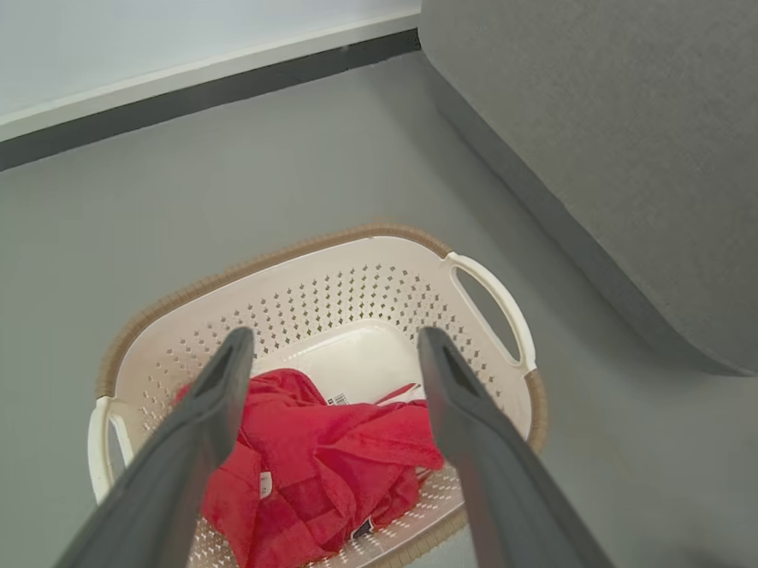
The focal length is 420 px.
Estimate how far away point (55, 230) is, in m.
0.504
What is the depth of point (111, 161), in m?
0.554
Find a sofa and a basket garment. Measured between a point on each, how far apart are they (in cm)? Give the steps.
Sofa: at (640, 129), depth ≈ 33.8 cm
Basket garment: at (316, 462), depth ≈ 34.7 cm
Offset across the image ≈ 39.0 cm
Depth offset = 34.7 − 33.8 = 0.9 cm
Straight-line distance = √(offset across the image² + depth offset²) = √(39.0² + 0.9²) = 39.0 cm
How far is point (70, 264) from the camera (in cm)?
48.8
